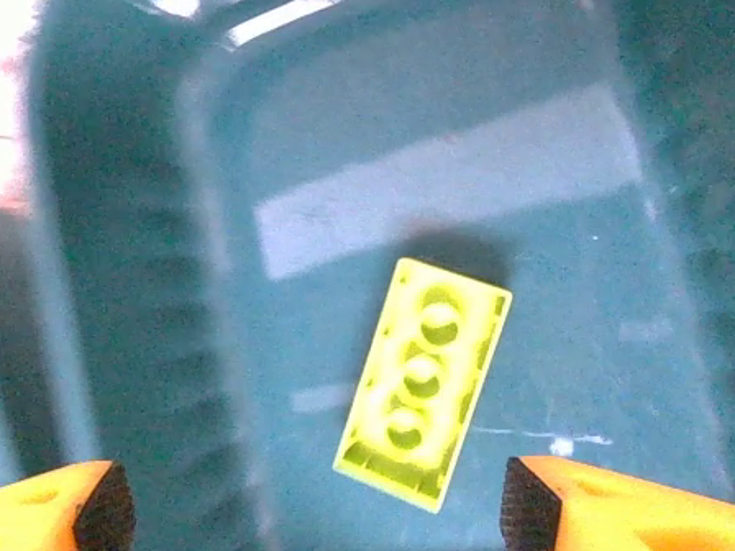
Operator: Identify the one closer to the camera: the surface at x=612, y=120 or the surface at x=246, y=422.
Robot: surface at x=612, y=120
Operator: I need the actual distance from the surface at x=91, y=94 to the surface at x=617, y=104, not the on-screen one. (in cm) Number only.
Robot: 14.3
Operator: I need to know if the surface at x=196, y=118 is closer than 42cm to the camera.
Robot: Yes.
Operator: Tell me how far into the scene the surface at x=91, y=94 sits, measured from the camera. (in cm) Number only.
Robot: 16.6
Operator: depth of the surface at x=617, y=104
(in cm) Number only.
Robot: 17.8
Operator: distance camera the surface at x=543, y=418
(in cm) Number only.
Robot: 18.9
